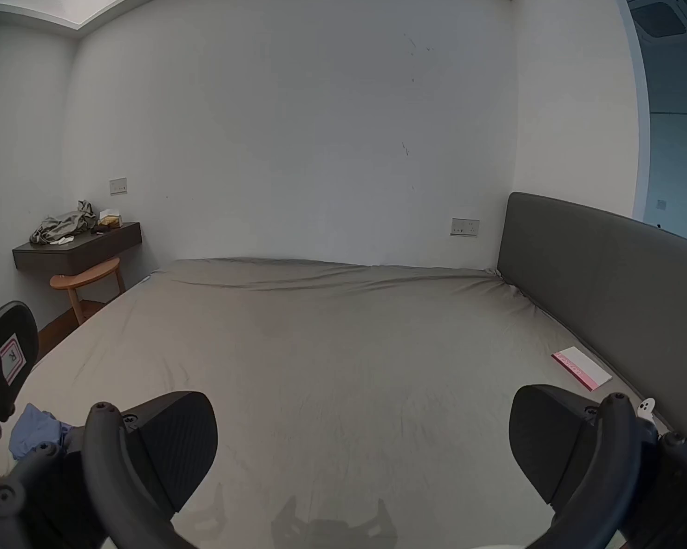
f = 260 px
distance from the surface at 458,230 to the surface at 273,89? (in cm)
Around 127.5 cm.
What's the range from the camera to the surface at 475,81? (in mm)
Around 1074 mm.
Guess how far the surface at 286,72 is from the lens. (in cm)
Around 108.3 cm.
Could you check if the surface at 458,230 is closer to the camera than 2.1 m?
Yep.
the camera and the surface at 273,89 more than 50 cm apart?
Yep.
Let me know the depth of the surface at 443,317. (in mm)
Around 950 mm.
